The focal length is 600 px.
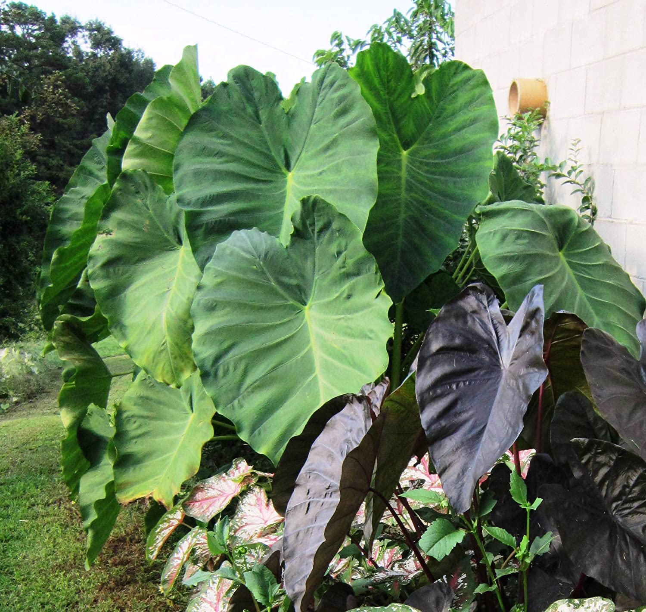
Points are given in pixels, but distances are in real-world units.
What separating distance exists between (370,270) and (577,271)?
0.53 m

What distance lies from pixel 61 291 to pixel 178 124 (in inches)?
31.3

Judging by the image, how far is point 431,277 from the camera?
183 cm

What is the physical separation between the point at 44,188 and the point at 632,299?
241 inches

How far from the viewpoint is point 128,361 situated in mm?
4711

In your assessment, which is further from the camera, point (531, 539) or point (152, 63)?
point (152, 63)

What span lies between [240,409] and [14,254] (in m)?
5.31

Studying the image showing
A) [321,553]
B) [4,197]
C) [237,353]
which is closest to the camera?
[321,553]

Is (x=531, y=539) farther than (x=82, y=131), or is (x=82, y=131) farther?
(x=82, y=131)

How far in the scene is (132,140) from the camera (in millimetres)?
1753

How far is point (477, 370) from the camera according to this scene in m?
0.62

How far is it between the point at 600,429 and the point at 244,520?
0.64 m

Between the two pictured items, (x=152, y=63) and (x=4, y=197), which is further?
(x=152, y=63)

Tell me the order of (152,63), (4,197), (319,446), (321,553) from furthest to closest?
1. (152,63)
2. (4,197)
3. (319,446)
4. (321,553)

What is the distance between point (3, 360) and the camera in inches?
150

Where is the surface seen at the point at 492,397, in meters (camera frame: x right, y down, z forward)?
(0.17, 0.09, 0.59)

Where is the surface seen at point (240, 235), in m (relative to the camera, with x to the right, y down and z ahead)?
(-0.16, -0.14, 1.19)

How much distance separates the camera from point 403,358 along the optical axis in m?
1.97

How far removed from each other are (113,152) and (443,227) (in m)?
1.14

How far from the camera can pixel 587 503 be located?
0.60 metres

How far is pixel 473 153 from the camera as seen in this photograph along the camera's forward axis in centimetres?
150

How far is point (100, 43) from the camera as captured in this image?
1630 centimetres

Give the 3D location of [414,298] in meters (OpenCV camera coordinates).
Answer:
(0.28, -0.02, 1.81)
